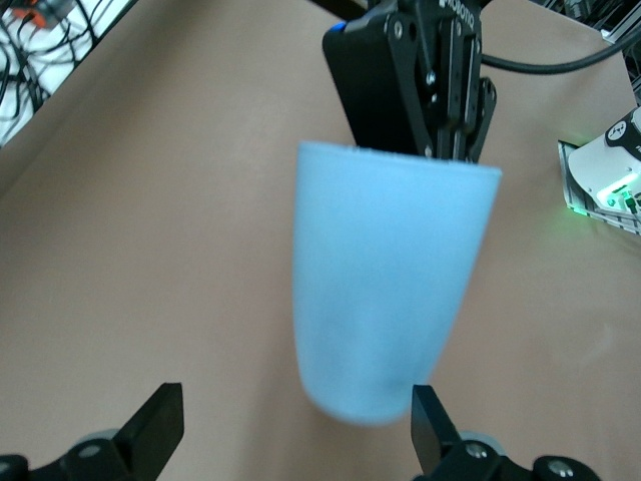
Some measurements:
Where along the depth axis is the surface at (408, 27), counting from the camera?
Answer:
15.9 cm
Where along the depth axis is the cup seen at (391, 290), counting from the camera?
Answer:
16.0 cm
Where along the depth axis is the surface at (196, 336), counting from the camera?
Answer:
47.8 cm
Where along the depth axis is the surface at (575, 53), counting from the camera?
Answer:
101.7 cm
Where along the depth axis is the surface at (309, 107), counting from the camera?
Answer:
69.9 cm
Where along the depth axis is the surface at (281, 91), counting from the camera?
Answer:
70.0 cm
